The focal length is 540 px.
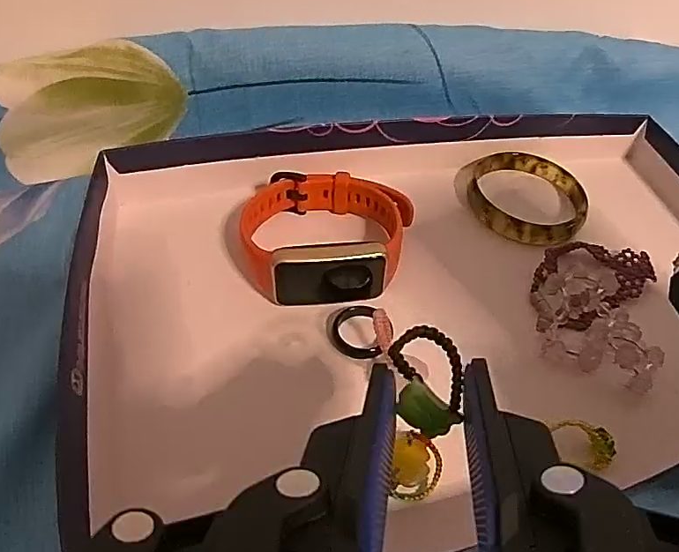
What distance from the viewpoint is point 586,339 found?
198 mm

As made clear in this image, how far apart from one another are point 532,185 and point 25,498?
261mm

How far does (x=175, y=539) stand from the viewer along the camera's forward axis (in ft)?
0.251

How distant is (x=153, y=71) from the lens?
27.2 centimetres

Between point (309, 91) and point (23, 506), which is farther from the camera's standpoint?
point (309, 91)

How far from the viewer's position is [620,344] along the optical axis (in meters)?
0.195

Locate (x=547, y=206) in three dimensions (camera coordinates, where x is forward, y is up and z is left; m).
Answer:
(0.249, 0.033, -0.100)

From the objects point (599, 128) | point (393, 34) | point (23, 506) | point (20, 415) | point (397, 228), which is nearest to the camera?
point (23, 506)

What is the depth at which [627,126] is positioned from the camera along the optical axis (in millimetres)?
272

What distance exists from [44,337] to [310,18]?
219mm

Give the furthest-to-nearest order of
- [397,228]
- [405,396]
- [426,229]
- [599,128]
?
1. [599,128]
2. [426,229]
3. [397,228]
4. [405,396]

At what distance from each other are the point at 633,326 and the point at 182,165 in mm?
208

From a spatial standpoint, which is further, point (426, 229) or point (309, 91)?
point (309, 91)

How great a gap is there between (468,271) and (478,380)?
0.119 meters

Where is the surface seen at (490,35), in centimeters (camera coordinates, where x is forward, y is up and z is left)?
(30.4, 14.9, -9.1)

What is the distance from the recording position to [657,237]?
242mm

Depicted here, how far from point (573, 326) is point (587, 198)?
3.13 inches

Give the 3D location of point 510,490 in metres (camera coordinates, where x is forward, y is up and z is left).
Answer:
(0.078, -0.034, -0.026)

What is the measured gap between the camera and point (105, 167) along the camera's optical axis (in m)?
0.223

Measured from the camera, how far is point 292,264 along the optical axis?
190 millimetres

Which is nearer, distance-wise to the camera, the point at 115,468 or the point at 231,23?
the point at 115,468

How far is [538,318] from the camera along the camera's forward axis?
205 millimetres

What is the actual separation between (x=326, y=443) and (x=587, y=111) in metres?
0.325
